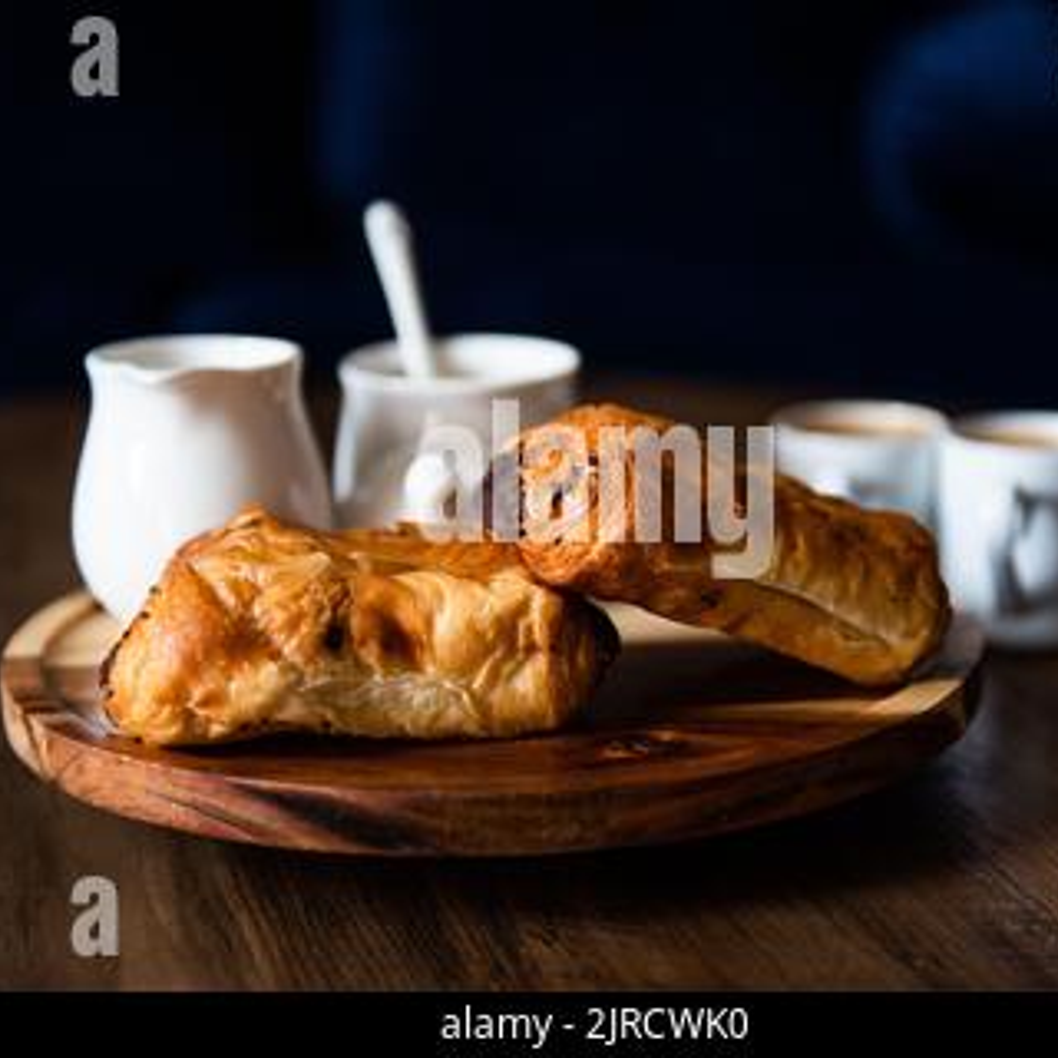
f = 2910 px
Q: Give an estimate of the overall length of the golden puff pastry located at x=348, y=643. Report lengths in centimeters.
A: 11.5
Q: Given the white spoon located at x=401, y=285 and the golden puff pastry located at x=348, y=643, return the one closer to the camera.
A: golden puff pastry
